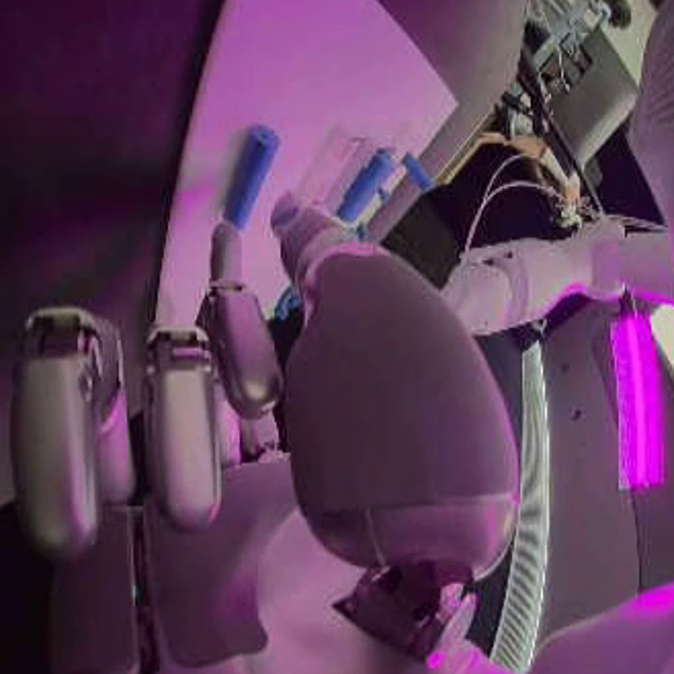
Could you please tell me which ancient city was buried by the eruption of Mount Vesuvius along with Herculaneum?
Pompeii
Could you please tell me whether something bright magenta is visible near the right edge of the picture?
Yes, there is a bright magenta strip near the right edge.
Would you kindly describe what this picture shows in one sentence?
A grey robotic hand with jointed fingers is reaching toward several blue cylinders on a pale surface, with other robot parts and equipment in the background.
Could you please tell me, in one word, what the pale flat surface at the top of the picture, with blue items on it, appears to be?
Table
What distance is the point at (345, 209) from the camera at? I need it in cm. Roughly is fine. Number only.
23
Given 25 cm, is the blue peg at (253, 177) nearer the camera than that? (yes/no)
yes
